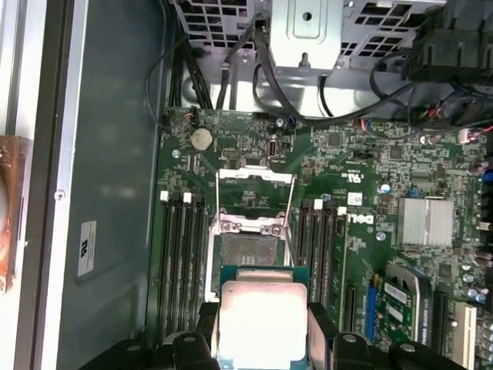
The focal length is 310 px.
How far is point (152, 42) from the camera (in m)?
0.251
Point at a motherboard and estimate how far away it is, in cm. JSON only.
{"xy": [379, 215], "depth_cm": 28.2}
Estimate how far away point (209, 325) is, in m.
0.122
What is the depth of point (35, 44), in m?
0.315
